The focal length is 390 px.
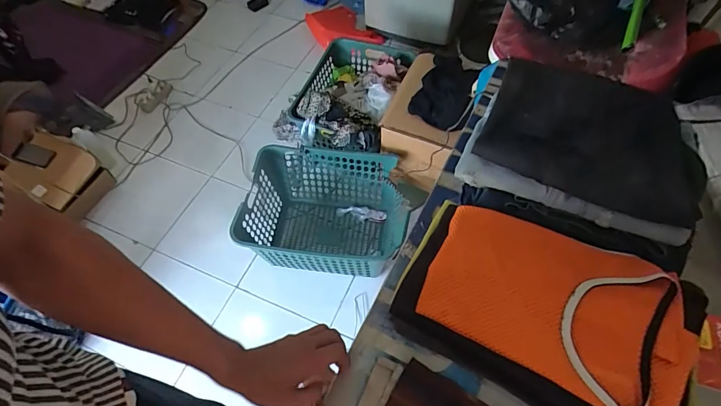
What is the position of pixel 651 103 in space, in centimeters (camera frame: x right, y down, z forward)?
(37.5, -12.8, 50.4)

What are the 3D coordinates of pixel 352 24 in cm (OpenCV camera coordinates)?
(-4.7, -108.2, 236.8)

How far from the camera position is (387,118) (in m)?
1.41

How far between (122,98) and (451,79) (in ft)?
5.29

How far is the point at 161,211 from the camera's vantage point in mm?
1671

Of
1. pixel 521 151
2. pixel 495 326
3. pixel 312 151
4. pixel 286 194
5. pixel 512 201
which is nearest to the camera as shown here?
pixel 495 326

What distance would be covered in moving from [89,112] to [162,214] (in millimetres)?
586

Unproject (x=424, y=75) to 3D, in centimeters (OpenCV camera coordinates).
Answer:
(22.5, -44.5, 136.8)

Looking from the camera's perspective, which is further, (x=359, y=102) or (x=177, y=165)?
(x=177, y=165)

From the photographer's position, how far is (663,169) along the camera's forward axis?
0.50 meters

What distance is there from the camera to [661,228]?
502 millimetres

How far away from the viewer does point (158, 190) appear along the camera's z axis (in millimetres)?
1697

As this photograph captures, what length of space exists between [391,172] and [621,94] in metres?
1.00

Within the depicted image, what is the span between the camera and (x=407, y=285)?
55.2 centimetres

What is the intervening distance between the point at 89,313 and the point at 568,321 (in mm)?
529

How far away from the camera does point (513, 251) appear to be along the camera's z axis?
0.51 metres

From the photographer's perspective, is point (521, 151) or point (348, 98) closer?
point (521, 151)

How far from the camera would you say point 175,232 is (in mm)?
1644

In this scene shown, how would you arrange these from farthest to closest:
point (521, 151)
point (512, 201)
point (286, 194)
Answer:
point (286, 194) > point (512, 201) > point (521, 151)

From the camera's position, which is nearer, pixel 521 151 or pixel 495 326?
pixel 495 326

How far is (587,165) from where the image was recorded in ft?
1.69

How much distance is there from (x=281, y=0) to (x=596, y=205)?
2.07 m

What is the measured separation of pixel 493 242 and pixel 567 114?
0.20 metres
